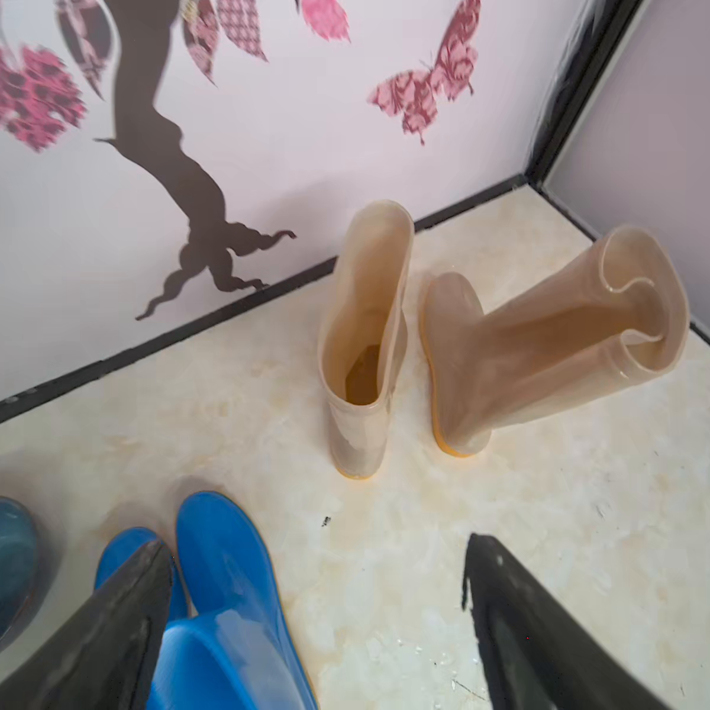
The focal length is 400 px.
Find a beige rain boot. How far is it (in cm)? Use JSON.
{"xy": [574, 361], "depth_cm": 28.8}
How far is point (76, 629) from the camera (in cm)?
6.7
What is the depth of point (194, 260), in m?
0.542
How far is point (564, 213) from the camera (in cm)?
69.8
